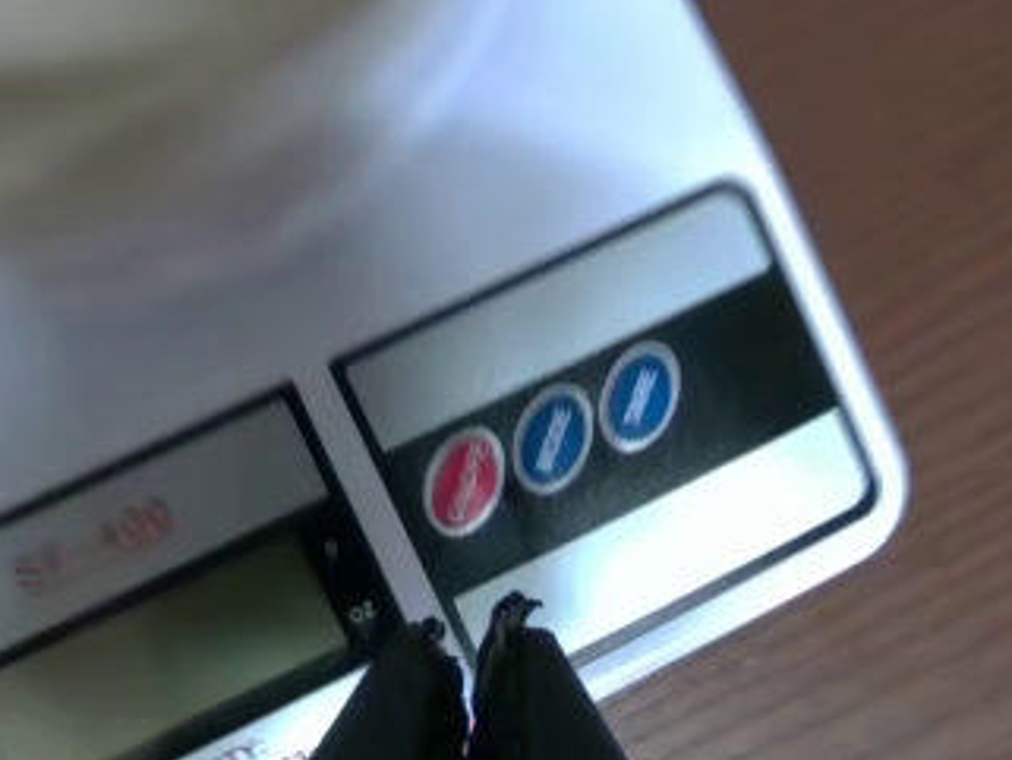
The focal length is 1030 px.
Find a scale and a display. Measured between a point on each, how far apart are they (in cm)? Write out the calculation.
Scale: at (124, 506), depth ≈ 14.1 cm
Display: at (222, 632), depth ≈ 14.2 cm
Gap in the image plane ≈ 2.2 cm
Depth gap = 14.2 - 14.1 = 0.1 cm
Distance = √(gap in the image plane² + depth gap²) = √(2.2² + 0.1²) = 2.2 cm
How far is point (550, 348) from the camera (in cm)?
14.9
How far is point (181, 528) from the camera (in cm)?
14.2
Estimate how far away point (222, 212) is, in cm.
14.3
